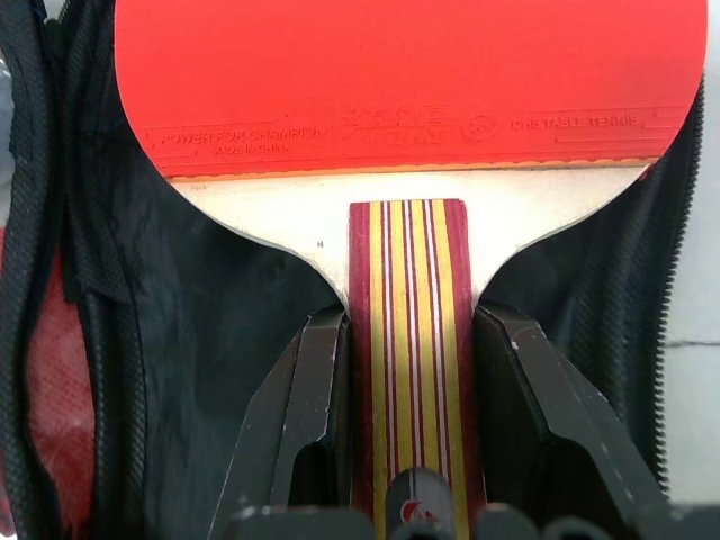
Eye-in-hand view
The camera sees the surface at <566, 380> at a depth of 0.065 m.
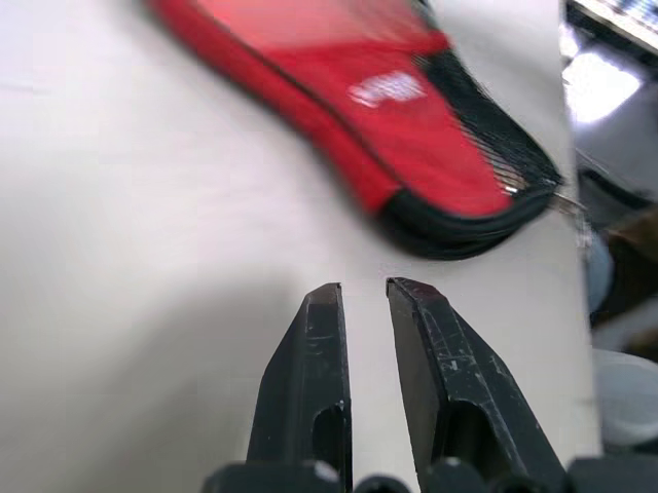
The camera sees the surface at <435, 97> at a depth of 0.210 m.
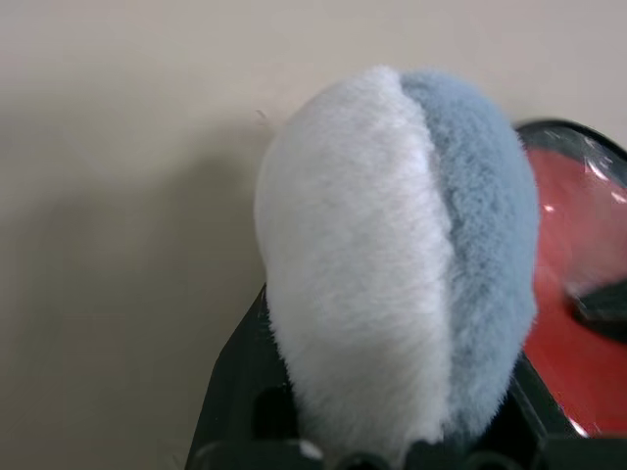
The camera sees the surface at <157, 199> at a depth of 0.116 m.
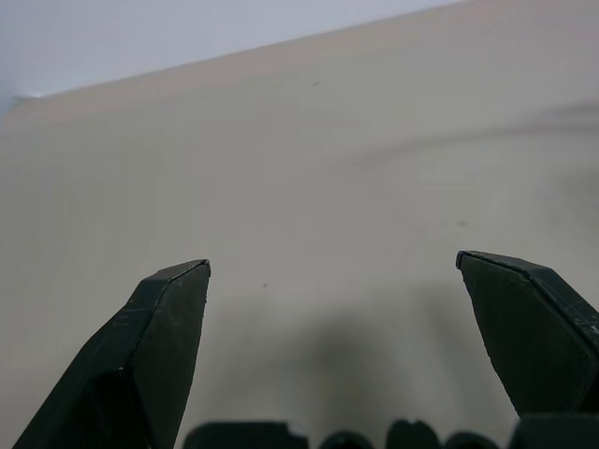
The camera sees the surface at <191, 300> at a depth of 0.088 m.
